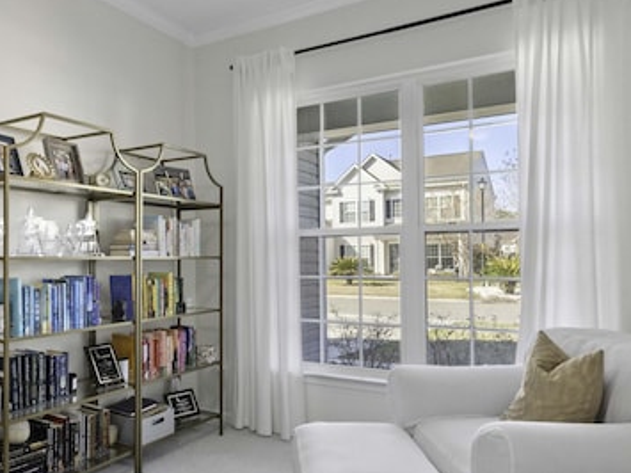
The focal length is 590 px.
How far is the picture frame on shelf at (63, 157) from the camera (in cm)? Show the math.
Endpoints: (44, 137), (83, 182)
True size ≈ 30.4 cm
Size in the image = √((83 − 44)² + (182 − 137)²) = 60 px
Distance = focal length × true size / size in the image = 590 × 30.4 / 60 = 298.9 cm
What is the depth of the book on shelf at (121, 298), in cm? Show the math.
Endpoints: (120, 274), (122, 321)
True size ≈ 27.8 cm
Size in the image = √((122 − 120)² + (321 − 274)²) = 47 px
Distance = focal length × true size / size in the image = 590 × 27.8 / 47 = 349.0 cm
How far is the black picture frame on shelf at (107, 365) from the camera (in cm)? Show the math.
Endpoints: (98, 344), (111, 386)
True size ≈ 25.0 cm
Size in the image = √((111 − 98)² + (386 − 344)²) = 44 px
Distance = focal length × true size / size in the image = 590 × 25.0 / 44 = 335.2 cm
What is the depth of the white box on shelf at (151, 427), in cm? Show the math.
Endpoints: (112, 423), (174, 414)
True size ≈ 37.4 cm
Size in the image = √((174 − 112)² + (423 − 414)²) = 63 px
Distance = focal length × true size / size in the image = 590 × 37.4 / 63 = 350.3 cm
